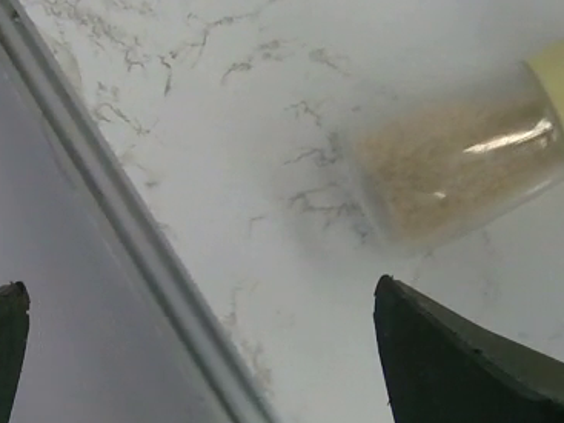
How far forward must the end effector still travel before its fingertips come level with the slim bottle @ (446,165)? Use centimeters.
8.2
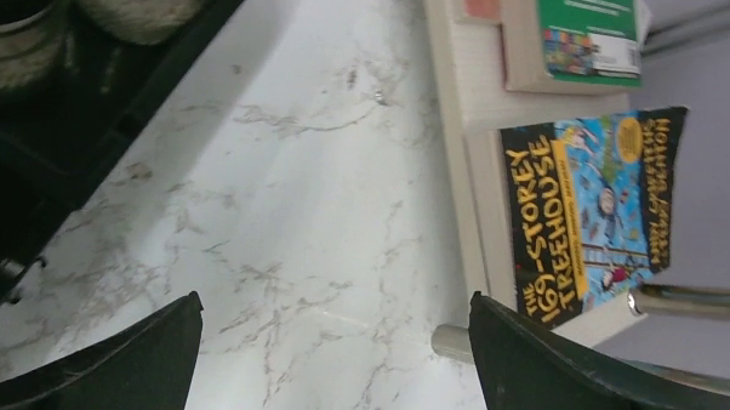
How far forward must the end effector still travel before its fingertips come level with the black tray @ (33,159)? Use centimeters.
3.7
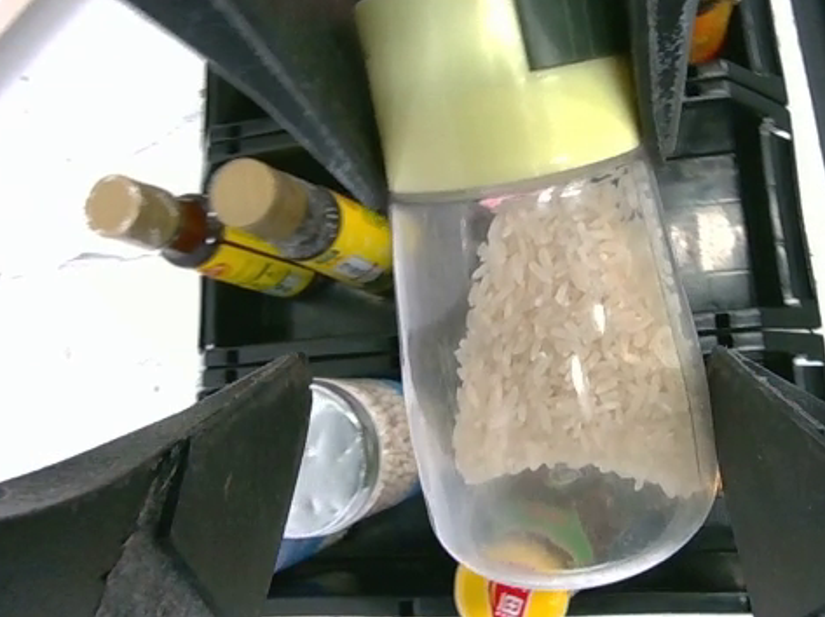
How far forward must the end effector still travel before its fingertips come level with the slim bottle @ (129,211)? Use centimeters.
12.3
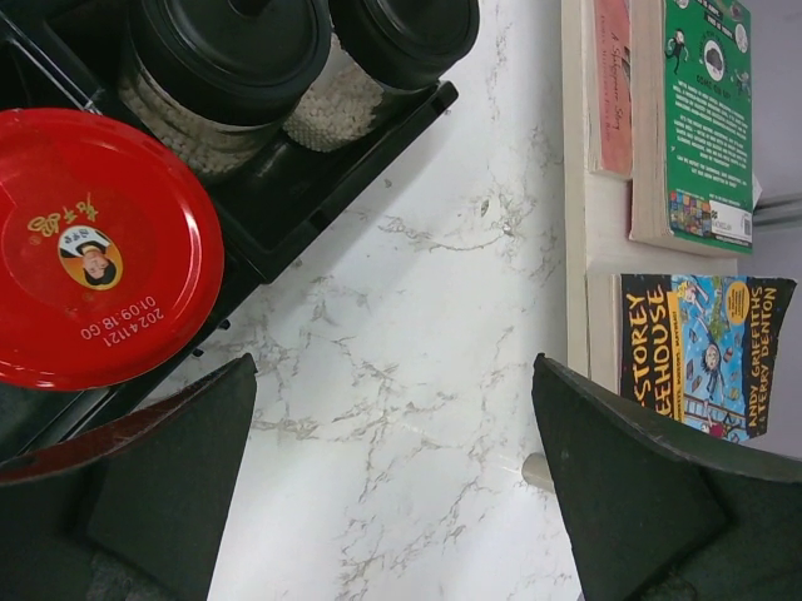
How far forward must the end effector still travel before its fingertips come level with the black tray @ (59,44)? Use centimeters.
8.6
